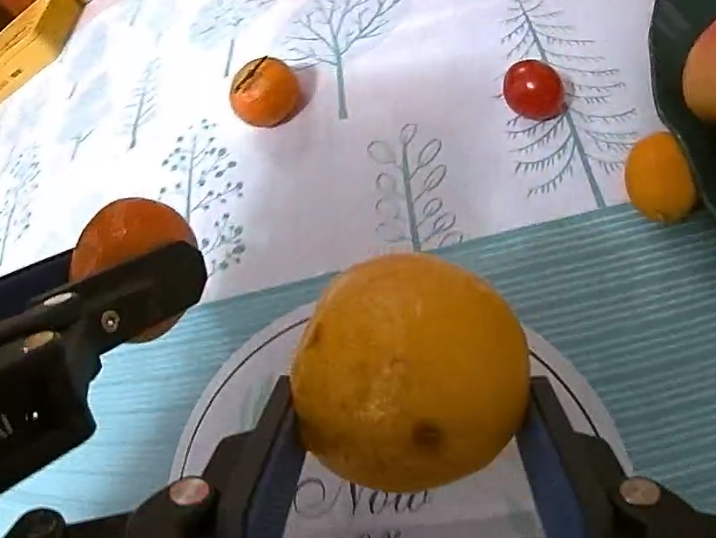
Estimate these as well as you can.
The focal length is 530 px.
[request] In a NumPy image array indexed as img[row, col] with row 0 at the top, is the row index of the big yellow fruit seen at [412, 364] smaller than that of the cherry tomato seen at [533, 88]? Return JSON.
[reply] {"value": "no"}
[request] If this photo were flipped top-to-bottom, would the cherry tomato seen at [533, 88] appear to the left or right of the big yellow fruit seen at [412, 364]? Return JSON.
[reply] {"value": "right"}
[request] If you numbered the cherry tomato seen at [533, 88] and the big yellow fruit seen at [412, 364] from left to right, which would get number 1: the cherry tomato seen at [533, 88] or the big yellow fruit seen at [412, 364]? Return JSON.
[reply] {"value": "the big yellow fruit"}
